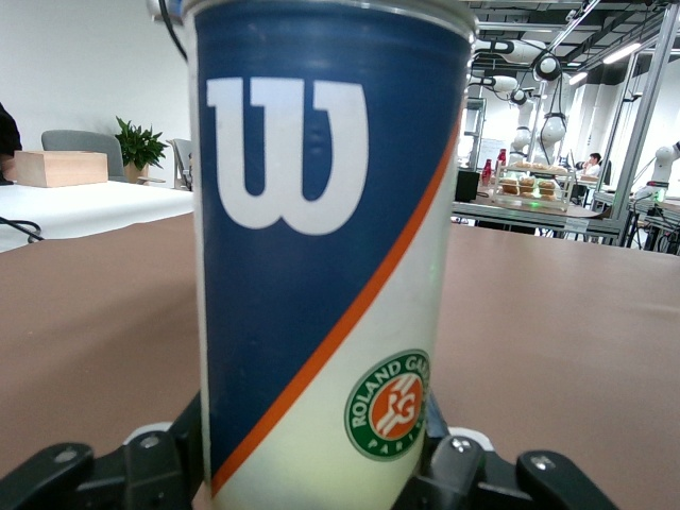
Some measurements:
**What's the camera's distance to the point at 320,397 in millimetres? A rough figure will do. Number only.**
85

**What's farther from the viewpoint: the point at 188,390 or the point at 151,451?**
point at 188,390

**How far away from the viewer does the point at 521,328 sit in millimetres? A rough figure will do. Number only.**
469

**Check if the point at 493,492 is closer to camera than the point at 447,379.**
yep

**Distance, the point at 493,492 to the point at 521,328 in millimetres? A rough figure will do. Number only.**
404

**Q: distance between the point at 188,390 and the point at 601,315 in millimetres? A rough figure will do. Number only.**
514

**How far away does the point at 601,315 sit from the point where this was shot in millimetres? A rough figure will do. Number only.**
539

